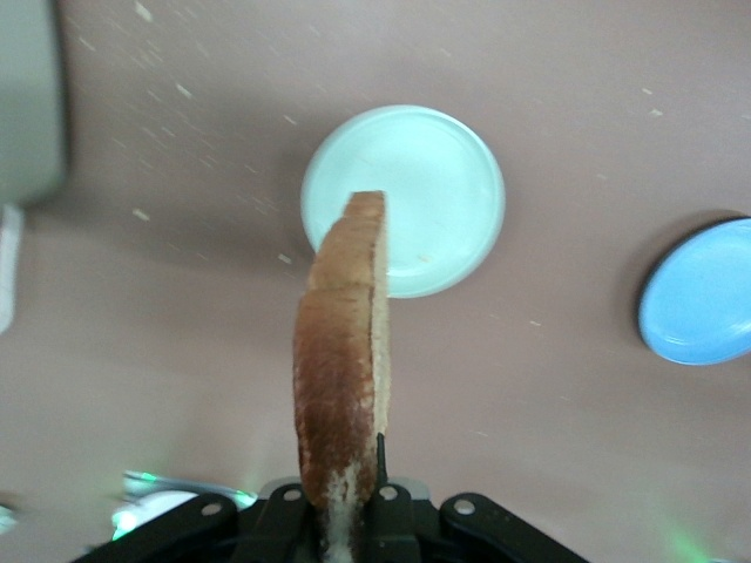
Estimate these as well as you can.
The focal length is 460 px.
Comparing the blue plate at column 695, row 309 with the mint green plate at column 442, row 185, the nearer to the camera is the mint green plate.
